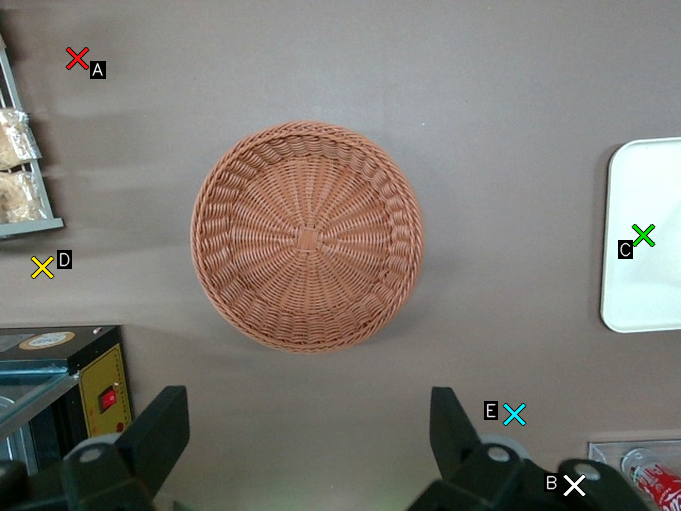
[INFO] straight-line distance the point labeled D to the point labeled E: 72 centimetres
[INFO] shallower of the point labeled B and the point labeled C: the point labeled B
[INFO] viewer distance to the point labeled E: 62 centimetres
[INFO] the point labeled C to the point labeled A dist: 79 centimetres
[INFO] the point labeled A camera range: 53 centimetres
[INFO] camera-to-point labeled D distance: 58 centimetres
